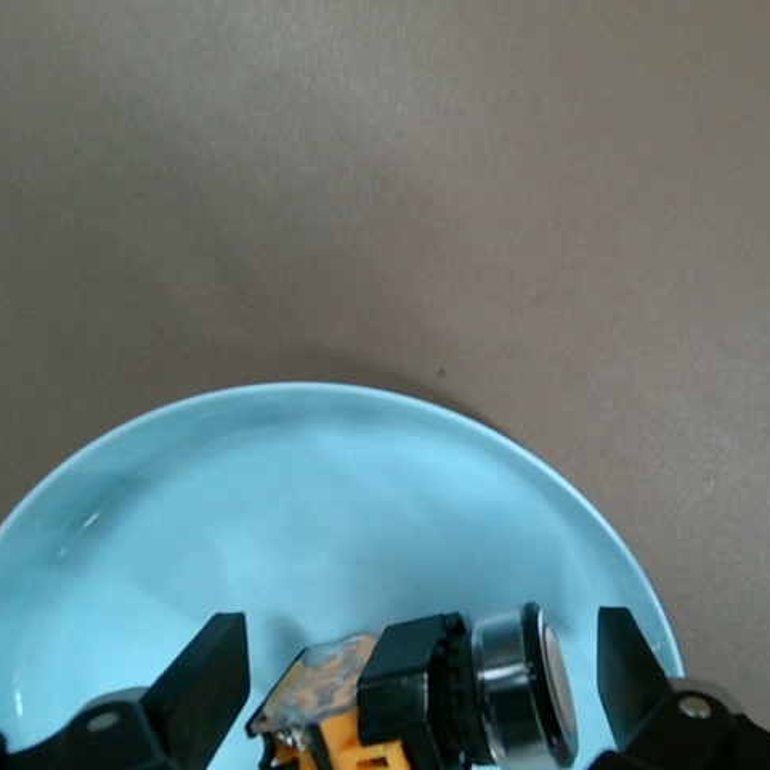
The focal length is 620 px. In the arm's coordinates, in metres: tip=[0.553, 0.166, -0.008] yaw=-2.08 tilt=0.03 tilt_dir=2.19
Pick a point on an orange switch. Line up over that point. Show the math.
Orange switch: at (413, 695)
Where the gripper would land: (425, 627)
Error right in the image: about 0.000 m
Error up in the image: about 0.001 m
Image right, in the arm's axes = (cos(yaw), sin(yaw)) = (cos(-2.08), sin(-2.08)) = (-0.487, -0.873)
Image up, in the arm's axes = (-sin(yaw), cos(yaw)) = (0.873, -0.487)
Move = error right * image right + error up * image up = 0.000 * (-0.487, -0.873) + 0.001 * (0.873, -0.487) = (0.001, 0.000) m
New position = tip + move = (0.553, 0.166) + (0.001, 0.000) = (0.554, 0.166) m
Distance to move = sqrt(0.001^2 + 0.000^2) = 0.001 m
Lined up to begin with (within 0.02 m)? 0.001 < 0.02, so yes
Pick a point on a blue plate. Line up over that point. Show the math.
Blue plate: at (300, 499)
Where the gripper would land: (425, 627)
Error right in the image: about -0.032 m
Error up in the image: about 0.035 m
Image right, in the arm's axes = (cos(yaw), sin(yaw)) = (cos(-2.08), sin(-2.08)) = (-0.487, -0.873)
Image up, in the arm's axes = (-sin(yaw), cos(yaw)) = (0.873, -0.487)
Move = error right * image right + error up * image up = -0.032 * (-0.487, -0.873) + 0.035 * (0.873, -0.487) = (0.046, 0.011) m
New position = tip + move = (0.553, 0.166) + (0.046, 0.011) = (0.599, 0.177) m
Distance to move = sqrt(0.046^2 + 0.011^2) = 0.047 m
Lined up to begin with (within 0.02 m)? 0.047 >= 0.02, so no
